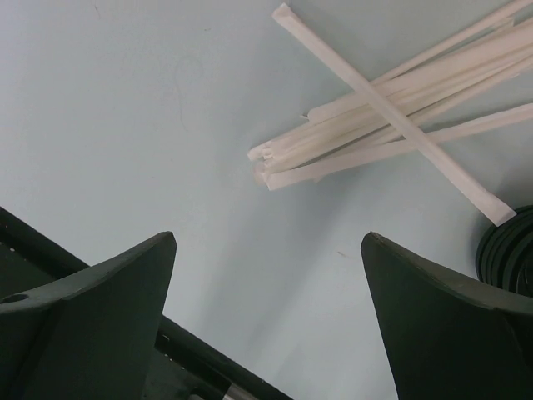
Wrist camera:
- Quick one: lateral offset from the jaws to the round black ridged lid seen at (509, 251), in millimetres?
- 165 millimetres right
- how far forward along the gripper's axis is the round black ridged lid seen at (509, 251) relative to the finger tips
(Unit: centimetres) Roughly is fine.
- approximately 3 centimetres
